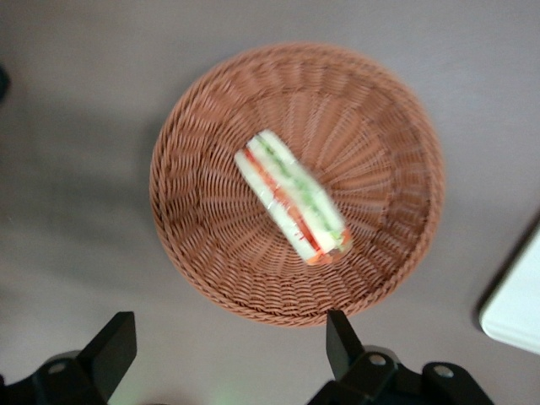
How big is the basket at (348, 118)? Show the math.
Actual size ~ 28.7 cm
Edge pixels: (150, 184), (443, 184)
Size in pixels = 443 - 150 = 293 px
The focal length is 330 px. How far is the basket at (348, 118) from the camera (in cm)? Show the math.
Depth = focal length * actual size / size in pixels = 330 * 28.7 / 293 = 32.3 cm
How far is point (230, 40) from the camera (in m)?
0.33
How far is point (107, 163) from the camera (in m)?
0.38
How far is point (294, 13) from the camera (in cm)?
32.0
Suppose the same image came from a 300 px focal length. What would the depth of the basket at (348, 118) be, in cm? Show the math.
Depth = focal length * actual size / size in pixels = 300 * 28.7 / 293 = 29.4 cm
